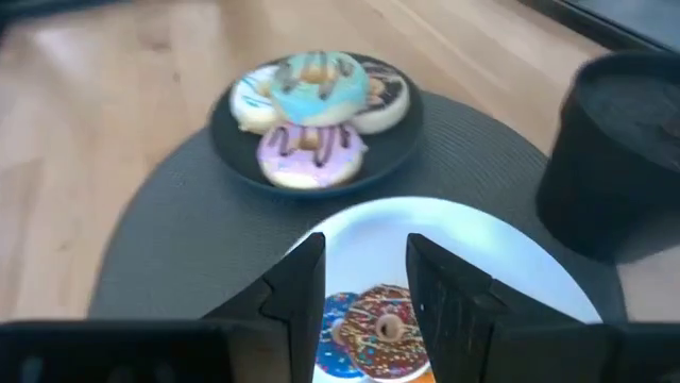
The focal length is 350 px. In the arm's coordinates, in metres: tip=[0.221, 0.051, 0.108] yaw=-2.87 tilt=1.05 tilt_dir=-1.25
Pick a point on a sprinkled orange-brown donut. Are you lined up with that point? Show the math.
Sprinkled orange-brown donut: at (385, 326)
Where the gripper would land if lowered vertically: (376, 334)
Gap right in the image: about 0.005 m
Gap up in the image: about 0.005 m
Image right, in the arm's axes = (cos(yaw), sin(yaw)) = (cos(-2.87), sin(-2.87)) = (-0.963, -0.268)
Image up, in the arm's axes = (-sin(yaw), cos(yaw)) = (0.268, -0.963)
Move = gap right * image right + gap up * image up = 0.005 * (-0.963, -0.268) + 0.005 * (0.268, -0.963) = (-0.003, -0.006) m
New position = tip + move = (0.221, 0.051) + (-0.003, -0.006) = (0.218, 0.045) m
Length of the move = sqrt((-0.003)^2 + (-0.006)^2) = 0.007 m
Lined up (within 0.02 m)? 0.007 < 0.02, so yes
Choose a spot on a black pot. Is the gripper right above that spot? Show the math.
Black pot: at (623, 160)
Where the gripper would land if lowered vertically: (376, 334)
Gap right in the image: about 0.132 m
Gap up in the image: about 0.067 m
Image right, in the arm's axes = (cos(yaw), sin(yaw)) = (cos(-2.87), sin(-2.87)) = (-0.963, -0.268)
Image up, in the arm's axes = (-sin(yaw), cos(yaw)) = (0.268, -0.963)
Move = gap right * image right + gap up * image up = 0.132 * (-0.963, -0.268) + 0.067 * (0.268, -0.963) = (-0.109, -0.100) m
New position = tip + move = (0.221, 0.051) + (-0.109, -0.100) = (0.112, -0.049) m
Length of the move = sqrt((-0.109)^2 + (-0.100)^2) = 0.148 m
Lined up (within 0.02 m)? 0.148 >= 0.02, so no
